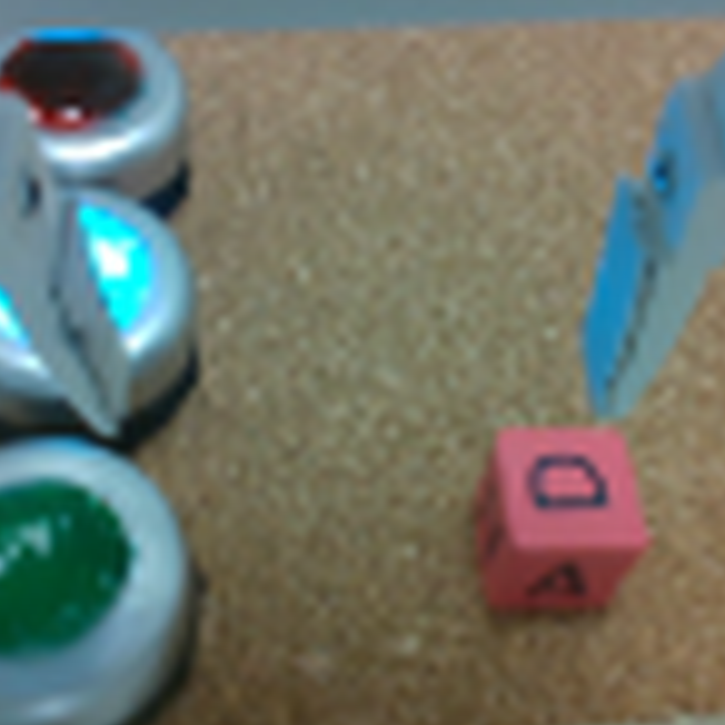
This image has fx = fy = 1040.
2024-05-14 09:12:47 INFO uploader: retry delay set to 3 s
Say the depth of the red button at [74, 124]. A rough figure will do. -> 306 mm
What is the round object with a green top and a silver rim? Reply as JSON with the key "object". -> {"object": "button"}
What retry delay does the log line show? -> 3 s
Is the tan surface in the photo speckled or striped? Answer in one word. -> Speckled
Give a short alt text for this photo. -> Pink lettered cube and round buttons on a speckled tan surface
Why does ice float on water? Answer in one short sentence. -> Ice floats because it is less dense than liquid water.
